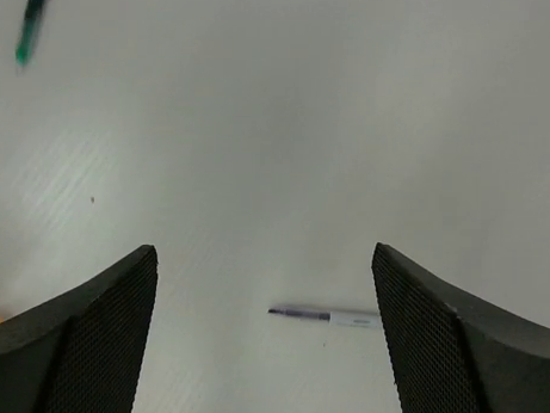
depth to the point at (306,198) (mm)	349
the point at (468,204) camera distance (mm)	365
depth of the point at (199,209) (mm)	340
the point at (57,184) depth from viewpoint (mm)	328
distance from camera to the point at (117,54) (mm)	329
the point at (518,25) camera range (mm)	366
